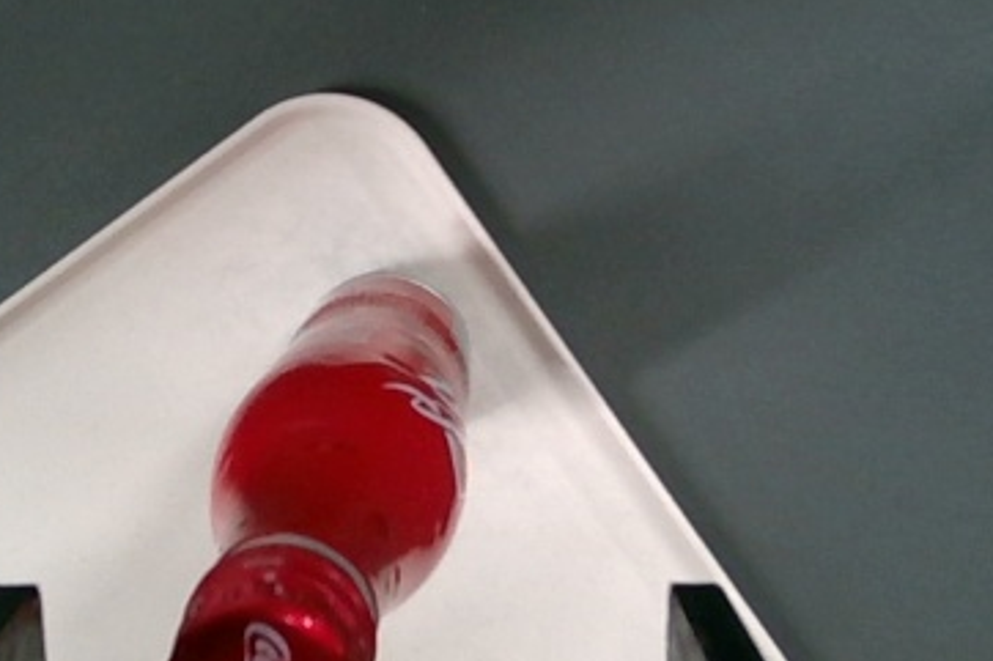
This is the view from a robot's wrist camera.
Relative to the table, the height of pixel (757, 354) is 0 mm.
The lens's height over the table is 308 mm.
